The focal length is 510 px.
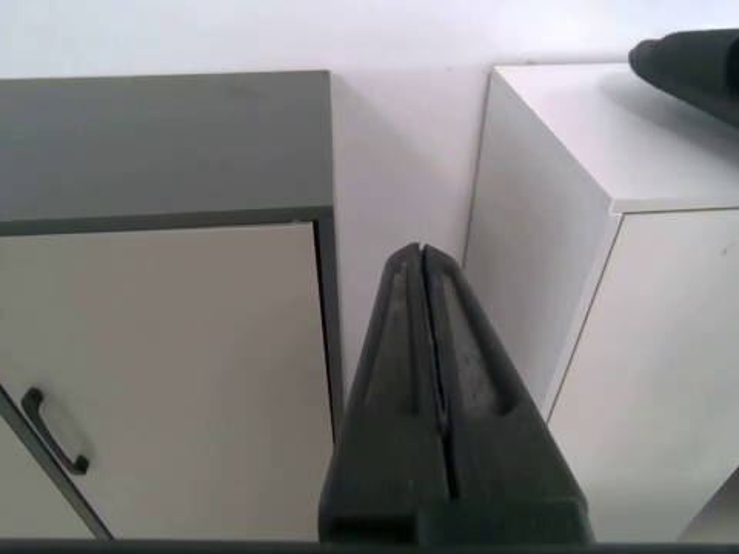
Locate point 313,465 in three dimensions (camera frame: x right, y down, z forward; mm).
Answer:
(-53, 179, 475)

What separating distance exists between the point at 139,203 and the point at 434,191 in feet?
1.180

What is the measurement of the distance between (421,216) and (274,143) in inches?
10.87

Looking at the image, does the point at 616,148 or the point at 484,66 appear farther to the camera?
the point at 484,66

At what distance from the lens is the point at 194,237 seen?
30.5 centimetres

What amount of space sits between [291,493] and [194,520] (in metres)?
0.115

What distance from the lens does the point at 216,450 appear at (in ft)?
1.468

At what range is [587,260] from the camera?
329mm

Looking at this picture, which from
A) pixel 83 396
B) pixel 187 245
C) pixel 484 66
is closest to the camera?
pixel 187 245

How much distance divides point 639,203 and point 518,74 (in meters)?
0.239

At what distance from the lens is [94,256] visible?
1.016ft

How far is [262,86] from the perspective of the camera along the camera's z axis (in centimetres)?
46.2

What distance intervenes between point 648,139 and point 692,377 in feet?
0.679

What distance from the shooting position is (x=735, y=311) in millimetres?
367

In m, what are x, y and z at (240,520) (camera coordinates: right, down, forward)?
(-0.137, 0.260, 0.533)

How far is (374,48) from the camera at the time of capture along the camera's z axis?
491mm

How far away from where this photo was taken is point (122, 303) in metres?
0.335

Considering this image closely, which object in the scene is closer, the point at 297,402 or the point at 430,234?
the point at 297,402

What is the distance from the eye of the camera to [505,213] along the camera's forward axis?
48.2cm

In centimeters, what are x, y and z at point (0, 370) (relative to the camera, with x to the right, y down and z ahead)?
(-26.7, 6.7, 36.6)

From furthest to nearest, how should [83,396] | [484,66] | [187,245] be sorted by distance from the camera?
[484,66] → [83,396] → [187,245]

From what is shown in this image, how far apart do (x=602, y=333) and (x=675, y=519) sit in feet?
1.310
